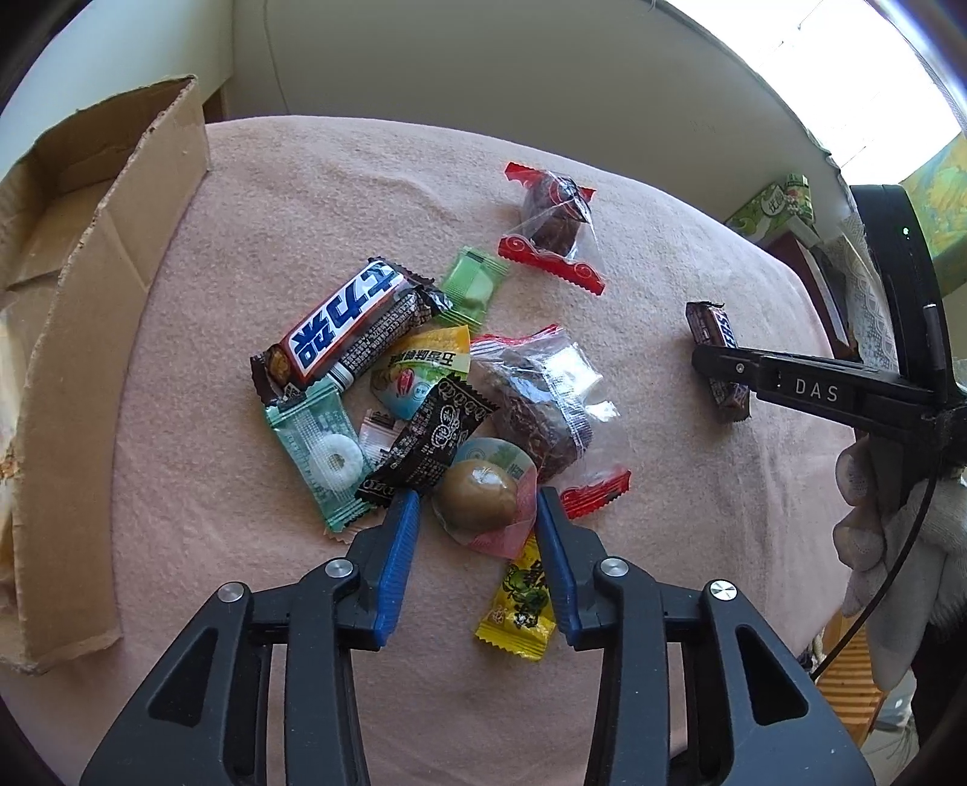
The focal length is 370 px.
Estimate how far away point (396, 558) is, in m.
0.084
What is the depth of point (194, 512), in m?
0.101
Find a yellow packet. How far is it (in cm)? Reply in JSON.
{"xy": [518, 623], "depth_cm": 11.0}
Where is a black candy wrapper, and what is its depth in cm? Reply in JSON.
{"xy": [451, 410], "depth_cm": 11.9}
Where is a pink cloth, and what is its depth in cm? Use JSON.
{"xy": [297, 200], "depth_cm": 15.2}
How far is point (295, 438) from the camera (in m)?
0.112
